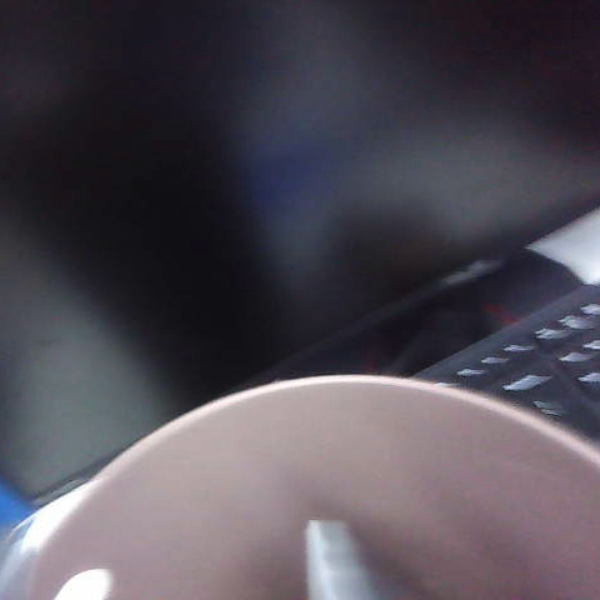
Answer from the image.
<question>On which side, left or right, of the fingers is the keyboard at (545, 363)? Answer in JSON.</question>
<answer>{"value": "right"}</answer>
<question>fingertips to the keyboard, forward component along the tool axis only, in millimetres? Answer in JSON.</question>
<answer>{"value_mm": 270}</answer>
